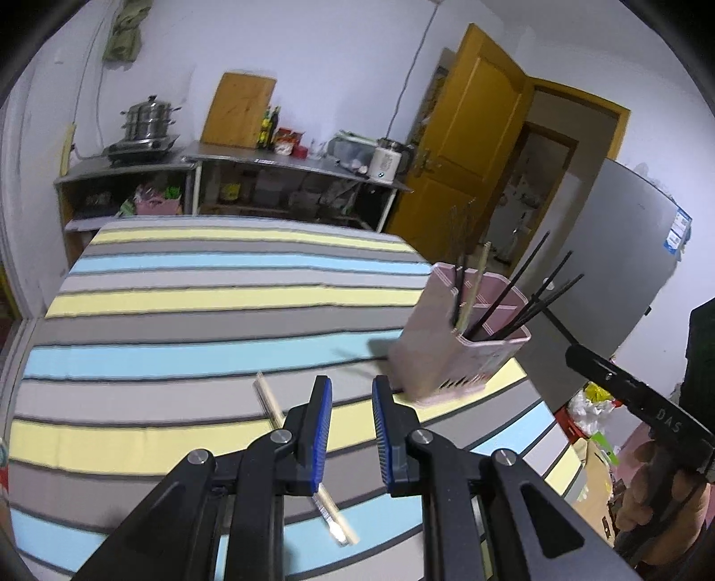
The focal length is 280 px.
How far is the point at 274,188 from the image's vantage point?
142.6cm

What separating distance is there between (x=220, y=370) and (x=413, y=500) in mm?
238

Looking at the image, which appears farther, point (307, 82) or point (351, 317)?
point (307, 82)

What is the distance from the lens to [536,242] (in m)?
2.496

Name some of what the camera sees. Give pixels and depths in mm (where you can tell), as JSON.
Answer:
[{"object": "grey fridge", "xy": [617, 250]}, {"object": "striped table", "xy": [188, 312], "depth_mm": 308}, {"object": "pink utensil holder", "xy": [452, 344], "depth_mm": 266}, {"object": "yellow door", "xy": [469, 133], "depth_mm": 1365}, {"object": "steamer pot", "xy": [148, 118]}]

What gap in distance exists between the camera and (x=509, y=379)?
407 millimetres

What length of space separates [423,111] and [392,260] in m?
1.610

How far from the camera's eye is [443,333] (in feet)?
0.906

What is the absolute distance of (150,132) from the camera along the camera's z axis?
76.9 cm

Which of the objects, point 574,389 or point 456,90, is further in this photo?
point 456,90

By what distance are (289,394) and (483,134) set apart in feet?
6.320

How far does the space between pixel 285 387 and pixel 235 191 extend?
4.620 feet

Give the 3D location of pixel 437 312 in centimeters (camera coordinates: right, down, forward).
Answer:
(8.9, 0.1, 28.6)

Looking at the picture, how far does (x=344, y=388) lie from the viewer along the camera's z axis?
0.303m

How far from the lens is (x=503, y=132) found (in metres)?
1.433

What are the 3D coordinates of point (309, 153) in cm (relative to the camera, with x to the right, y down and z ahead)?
(-26.8, -93.8, 143.1)

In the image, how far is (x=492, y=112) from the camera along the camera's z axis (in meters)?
1.284

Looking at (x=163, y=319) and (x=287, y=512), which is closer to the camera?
(x=287, y=512)
